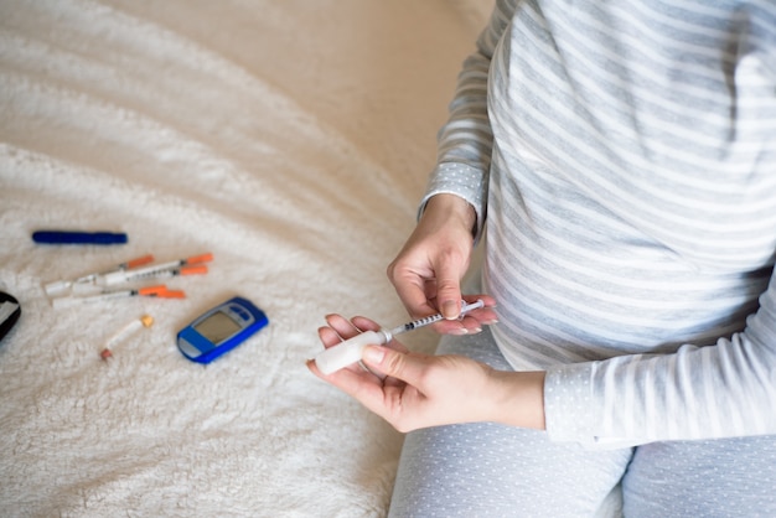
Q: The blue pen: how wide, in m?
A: 0.012
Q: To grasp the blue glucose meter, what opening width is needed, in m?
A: 0.046
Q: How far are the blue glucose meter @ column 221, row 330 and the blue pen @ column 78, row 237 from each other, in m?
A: 0.198
